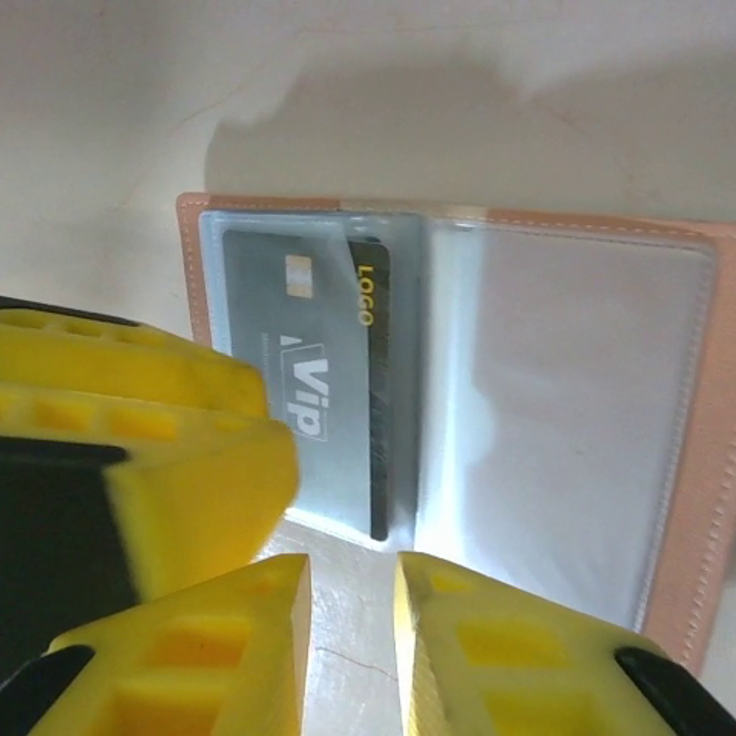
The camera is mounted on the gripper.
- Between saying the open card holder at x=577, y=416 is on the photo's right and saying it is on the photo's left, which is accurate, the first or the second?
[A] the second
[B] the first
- [B] the first
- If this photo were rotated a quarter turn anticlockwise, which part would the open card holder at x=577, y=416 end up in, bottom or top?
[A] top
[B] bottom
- [A] top
